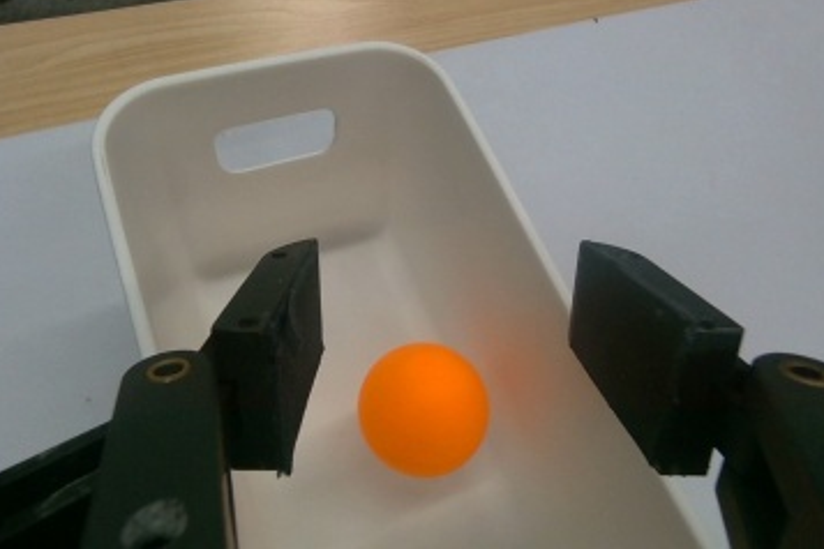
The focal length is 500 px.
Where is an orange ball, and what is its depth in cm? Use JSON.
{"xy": [423, 393], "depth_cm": 16.0}
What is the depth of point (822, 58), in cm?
34.0
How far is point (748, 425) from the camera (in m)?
0.067
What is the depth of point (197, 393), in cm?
6.3
